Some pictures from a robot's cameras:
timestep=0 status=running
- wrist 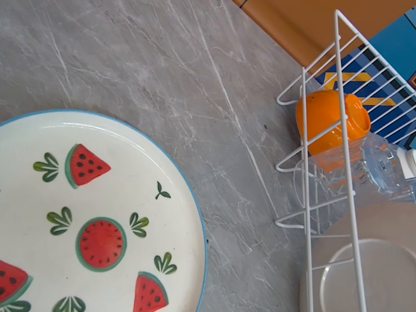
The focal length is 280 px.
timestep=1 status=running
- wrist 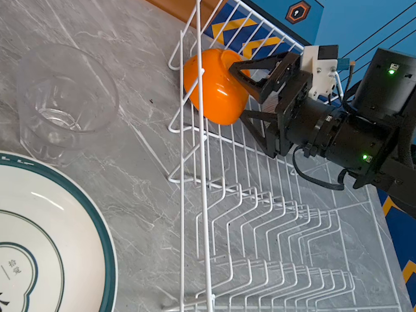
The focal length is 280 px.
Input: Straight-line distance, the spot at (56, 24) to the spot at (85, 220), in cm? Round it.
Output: 26
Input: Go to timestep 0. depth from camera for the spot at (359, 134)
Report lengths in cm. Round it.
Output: 40
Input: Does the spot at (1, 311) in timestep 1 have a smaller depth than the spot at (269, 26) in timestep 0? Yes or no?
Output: Yes.
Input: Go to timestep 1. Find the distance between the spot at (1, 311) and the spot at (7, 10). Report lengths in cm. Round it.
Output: 31
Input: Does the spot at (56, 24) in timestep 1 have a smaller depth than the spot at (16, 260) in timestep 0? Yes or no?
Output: No.
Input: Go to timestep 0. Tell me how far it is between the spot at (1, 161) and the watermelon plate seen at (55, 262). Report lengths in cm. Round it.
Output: 8
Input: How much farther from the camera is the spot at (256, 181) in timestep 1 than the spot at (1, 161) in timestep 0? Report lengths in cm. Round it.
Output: 30
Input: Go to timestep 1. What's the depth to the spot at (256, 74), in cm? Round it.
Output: 40
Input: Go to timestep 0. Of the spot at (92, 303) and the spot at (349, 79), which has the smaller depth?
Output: spot at (92, 303)
